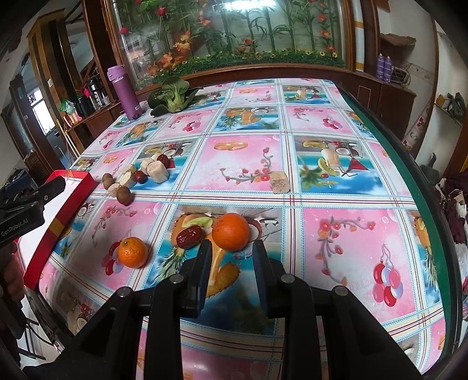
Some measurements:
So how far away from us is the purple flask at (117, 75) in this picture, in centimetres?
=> 39.9 cm
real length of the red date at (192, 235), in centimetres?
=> 3.0 cm
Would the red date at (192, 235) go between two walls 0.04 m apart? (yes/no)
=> yes
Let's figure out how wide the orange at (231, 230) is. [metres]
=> 0.033 m
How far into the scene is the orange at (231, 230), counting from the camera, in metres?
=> 0.146 m
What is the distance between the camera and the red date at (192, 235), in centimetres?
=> 16.4 cm
